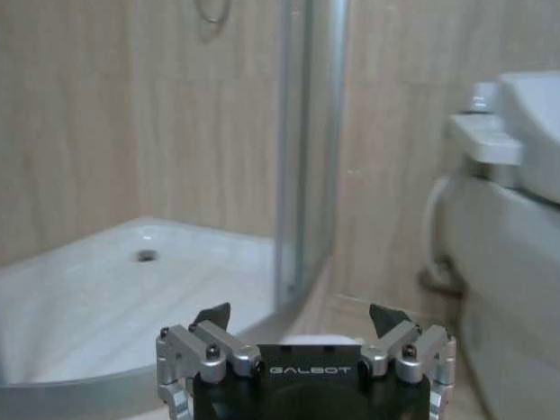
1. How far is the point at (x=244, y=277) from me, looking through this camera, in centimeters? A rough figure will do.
It's about 97 cm away.
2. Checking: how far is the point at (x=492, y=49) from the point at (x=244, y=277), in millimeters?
approx 913 mm
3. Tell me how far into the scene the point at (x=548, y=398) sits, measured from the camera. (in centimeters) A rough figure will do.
About 45 cm from the camera.
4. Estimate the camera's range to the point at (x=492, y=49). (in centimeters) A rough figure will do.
I'd estimate 84 cm.
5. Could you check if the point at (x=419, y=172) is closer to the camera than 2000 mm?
Yes
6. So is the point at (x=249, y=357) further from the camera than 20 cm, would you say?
No
